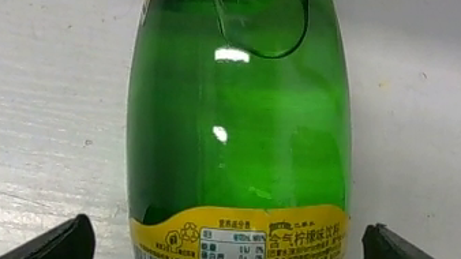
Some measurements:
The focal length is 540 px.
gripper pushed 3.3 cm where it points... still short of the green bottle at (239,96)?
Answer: no
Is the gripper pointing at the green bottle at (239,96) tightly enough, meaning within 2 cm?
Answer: no
